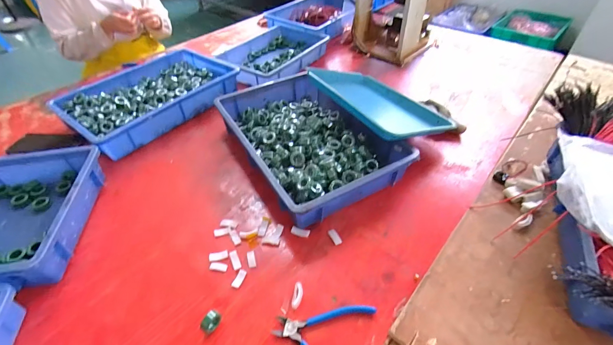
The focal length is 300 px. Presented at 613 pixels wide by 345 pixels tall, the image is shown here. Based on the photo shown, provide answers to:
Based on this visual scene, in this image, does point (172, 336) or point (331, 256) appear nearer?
point (172, 336)

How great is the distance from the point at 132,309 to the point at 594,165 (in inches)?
29.79

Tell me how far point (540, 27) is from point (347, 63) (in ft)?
6.639

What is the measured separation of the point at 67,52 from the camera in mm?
1106

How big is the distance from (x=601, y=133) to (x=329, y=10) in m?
1.096

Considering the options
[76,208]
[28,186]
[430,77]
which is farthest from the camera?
[430,77]

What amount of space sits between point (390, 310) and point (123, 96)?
34.15 inches

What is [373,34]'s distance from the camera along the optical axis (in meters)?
1.181

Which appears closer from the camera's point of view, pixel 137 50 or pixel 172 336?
pixel 172 336

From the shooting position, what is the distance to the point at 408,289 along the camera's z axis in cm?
47.3

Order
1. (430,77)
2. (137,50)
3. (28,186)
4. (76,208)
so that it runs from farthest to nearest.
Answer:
(137,50) > (430,77) > (28,186) > (76,208)

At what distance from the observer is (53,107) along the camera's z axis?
30.50 inches

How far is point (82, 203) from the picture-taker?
0.574 m

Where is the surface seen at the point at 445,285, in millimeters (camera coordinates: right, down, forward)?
(218, 177, 467)

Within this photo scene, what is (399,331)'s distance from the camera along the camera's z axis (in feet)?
1.381

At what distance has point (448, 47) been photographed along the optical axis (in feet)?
3.699

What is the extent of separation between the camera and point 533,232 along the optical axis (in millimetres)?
531

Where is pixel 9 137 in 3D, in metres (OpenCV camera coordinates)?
(-0.791, -0.093, 0.797)

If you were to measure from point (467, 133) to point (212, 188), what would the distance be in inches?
25.38

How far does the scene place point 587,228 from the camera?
0.446m

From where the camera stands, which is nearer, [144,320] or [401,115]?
[144,320]

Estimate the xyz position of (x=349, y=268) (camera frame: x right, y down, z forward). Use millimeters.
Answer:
(73, 164, 508)

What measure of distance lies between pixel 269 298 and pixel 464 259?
1.067 ft
